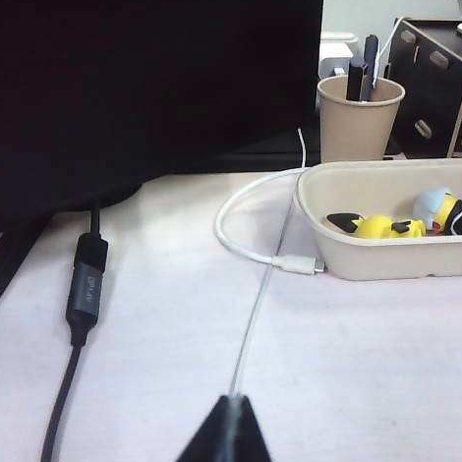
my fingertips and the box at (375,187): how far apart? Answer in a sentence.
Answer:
That's about 313 mm.
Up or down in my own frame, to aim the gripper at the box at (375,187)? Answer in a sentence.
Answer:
Move down.
